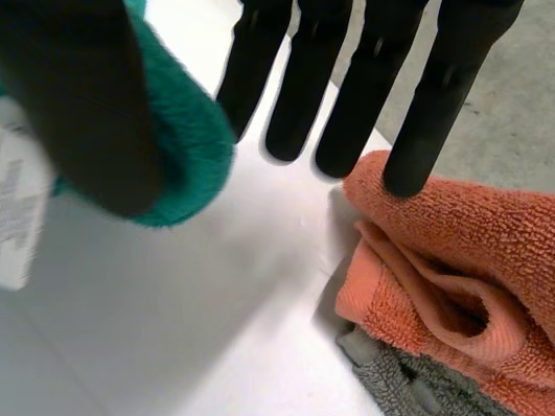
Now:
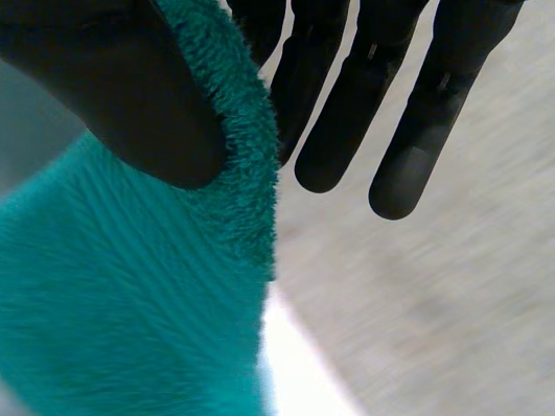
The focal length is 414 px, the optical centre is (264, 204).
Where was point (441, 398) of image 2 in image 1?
[513, 142]
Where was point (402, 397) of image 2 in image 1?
[475, 149]
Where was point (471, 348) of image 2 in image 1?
[546, 89]
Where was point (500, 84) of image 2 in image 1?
out of view
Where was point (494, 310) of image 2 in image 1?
out of view
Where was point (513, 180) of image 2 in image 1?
out of view
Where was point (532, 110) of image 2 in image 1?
out of view
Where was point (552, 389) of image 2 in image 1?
out of view
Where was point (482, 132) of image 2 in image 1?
out of view
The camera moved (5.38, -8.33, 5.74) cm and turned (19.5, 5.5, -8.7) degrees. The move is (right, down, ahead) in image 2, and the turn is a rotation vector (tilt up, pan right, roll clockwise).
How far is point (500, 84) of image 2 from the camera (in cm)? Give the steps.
In image 1: out of view, so can't triangulate
Depth by eye ≈ 48.6 cm
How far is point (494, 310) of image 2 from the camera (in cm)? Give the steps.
In image 1: out of view, so can't triangulate
Depth by eye ≈ 47.8 cm
